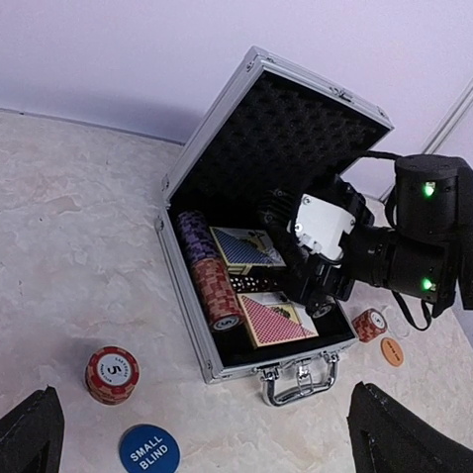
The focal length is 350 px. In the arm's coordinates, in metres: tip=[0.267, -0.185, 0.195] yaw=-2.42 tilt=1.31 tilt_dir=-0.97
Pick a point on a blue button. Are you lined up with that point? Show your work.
Blue button: pixel (149, 450)
Where the gripper would land if lowered vertically: below the image
Gap right in the image ≈ 0.038 m
Gap up in the image ≈ 0.028 m
Image right, in the arm's axes = (cos(yaw), sin(yaw)) = (cos(-2.42), sin(-2.42)) = (-0.751, -0.661)
Image up, in the arm's axes = (-sin(yaw), cos(yaw)) = (0.661, -0.751)
Move = gap right × image right + gap up × image up = 0.038 × (-0.751, -0.661) + 0.028 × (0.661, -0.751) = (-0.010, -0.046) m
Target = tip + move = (0.267, -0.185) + (-0.010, -0.046) = (0.257, -0.231) m
Distance to move = √((-0.010)² + (-0.046)²) = 0.047 m
Lined up (within 0.02 m)? 0.047 ≥ 0.02, so no
